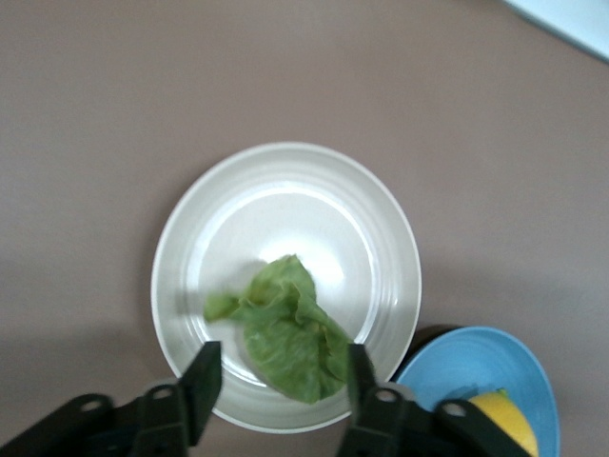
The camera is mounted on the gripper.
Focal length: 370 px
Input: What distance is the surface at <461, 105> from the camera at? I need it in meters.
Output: 0.347 meters
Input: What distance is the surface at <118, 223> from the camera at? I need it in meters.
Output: 0.239 meters
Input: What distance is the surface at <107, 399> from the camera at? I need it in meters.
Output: 0.110 meters
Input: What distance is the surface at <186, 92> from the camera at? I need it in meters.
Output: 0.260 meters
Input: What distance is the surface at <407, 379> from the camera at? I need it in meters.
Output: 0.289 meters
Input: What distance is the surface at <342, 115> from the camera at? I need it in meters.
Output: 0.302 meters
